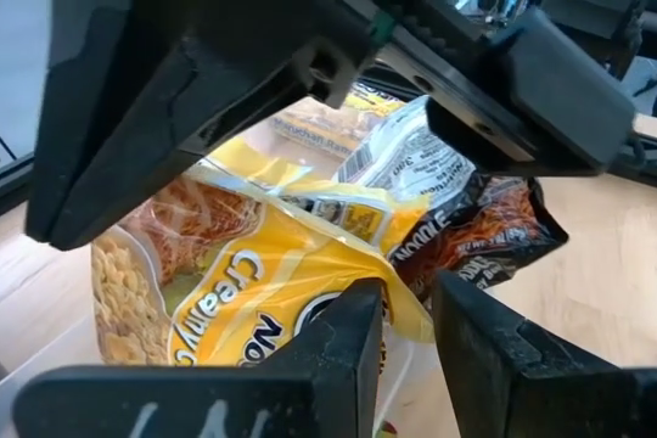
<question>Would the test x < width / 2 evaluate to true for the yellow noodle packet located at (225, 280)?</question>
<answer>Yes</answer>
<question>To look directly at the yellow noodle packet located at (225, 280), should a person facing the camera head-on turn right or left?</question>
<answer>Right</answer>
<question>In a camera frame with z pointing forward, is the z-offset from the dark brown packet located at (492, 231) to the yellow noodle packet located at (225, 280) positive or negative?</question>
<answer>Negative</answer>
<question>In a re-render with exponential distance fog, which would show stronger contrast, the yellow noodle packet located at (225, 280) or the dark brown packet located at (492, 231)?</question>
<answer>The yellow noodle packet</answer>
